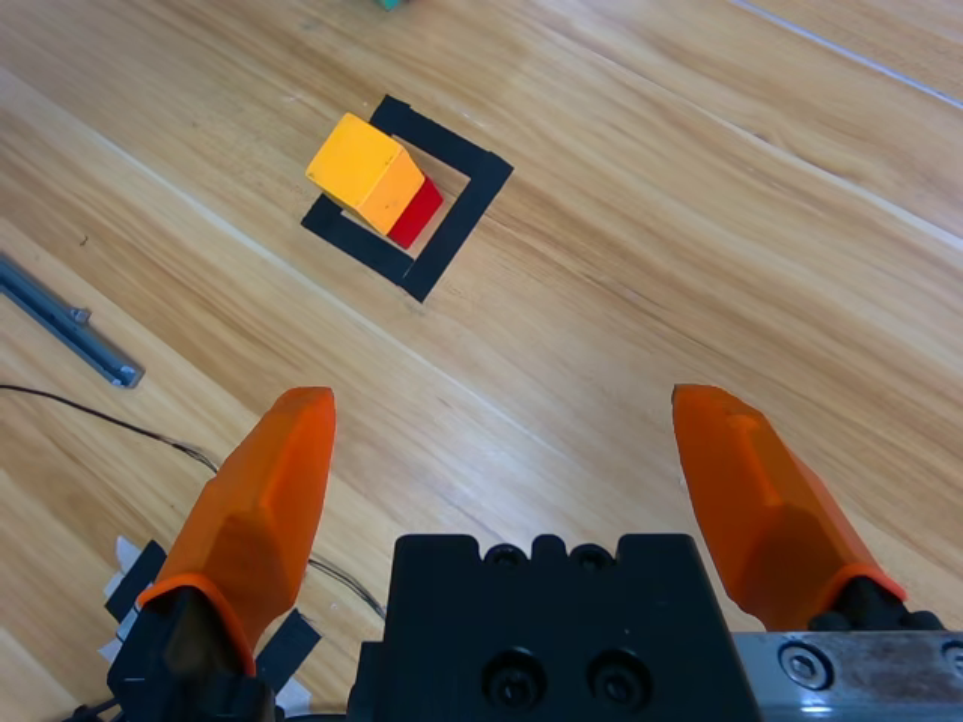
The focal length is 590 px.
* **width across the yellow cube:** 53mm.
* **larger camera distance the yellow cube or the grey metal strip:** The grey metal strip.
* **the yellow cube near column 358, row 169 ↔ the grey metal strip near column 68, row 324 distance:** 249mm.
